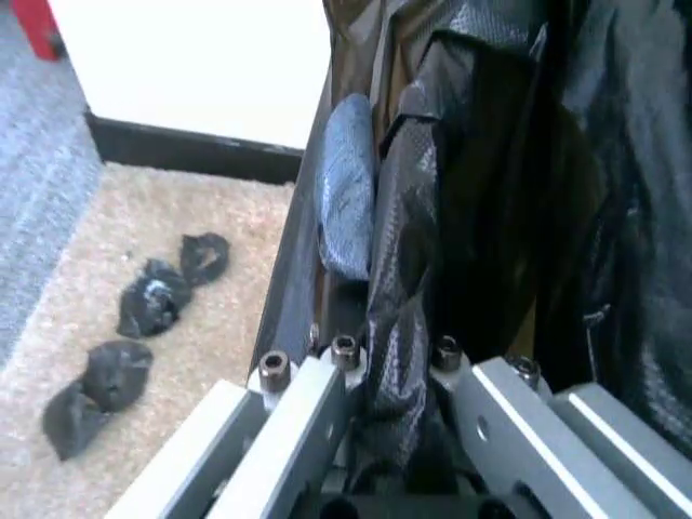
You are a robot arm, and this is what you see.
For a two-finger grasp, how wide is the small dark scrap at column 202, row 253, in centimeters?
5.9
camera to the small dark scrap at column 202, row 253 distance pls
(in centimeters)
45.2
